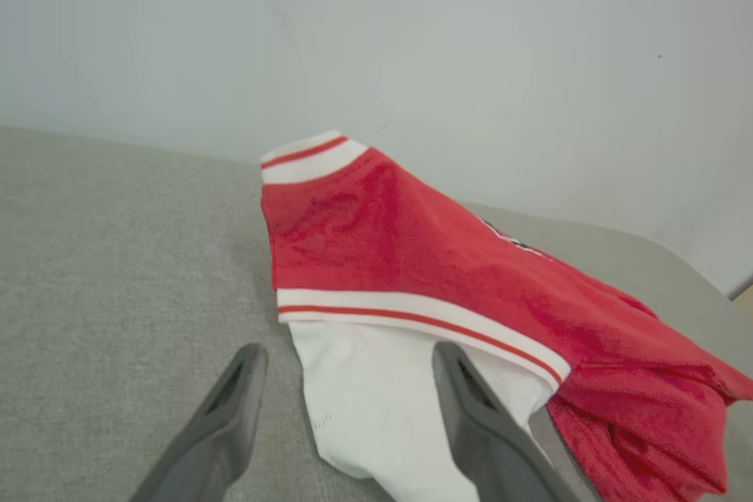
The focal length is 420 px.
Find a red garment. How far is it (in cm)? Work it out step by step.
Location: (371, 233)
Opposite edges: (262, 195), (723, 457)
Apparent size = √((723 - 262)² + (457 - 195)²) = 530 px
True size ≈ 26.0 cm
Depth = focal length · true size / apparent size = 420 · 26.0 / 530 = 20.6 cm
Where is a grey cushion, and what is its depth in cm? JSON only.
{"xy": [37, 298], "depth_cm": 18.7}
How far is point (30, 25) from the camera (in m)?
0.40
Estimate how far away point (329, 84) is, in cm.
51.4
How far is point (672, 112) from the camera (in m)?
0.67
